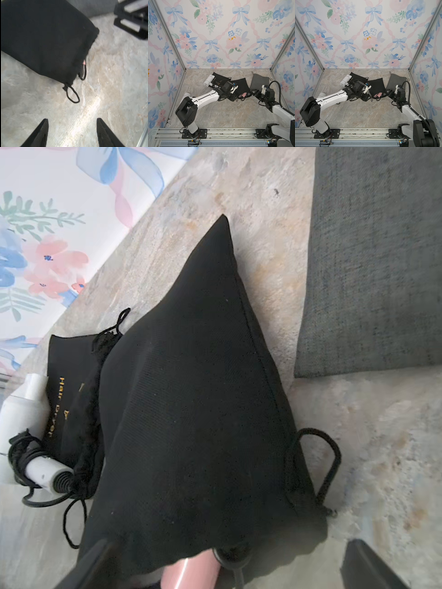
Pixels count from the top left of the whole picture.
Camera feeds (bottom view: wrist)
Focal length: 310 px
**lateral delta fingertips to the pink hair dryer @ x=190, y=581
(in inches)**
1.1 inches to the left.

**How far is the pink hair dryer @ x=190, y=581 in front of your fingers, counting only the gripper's forward direction? (in inches)**
About 2.2 inches.

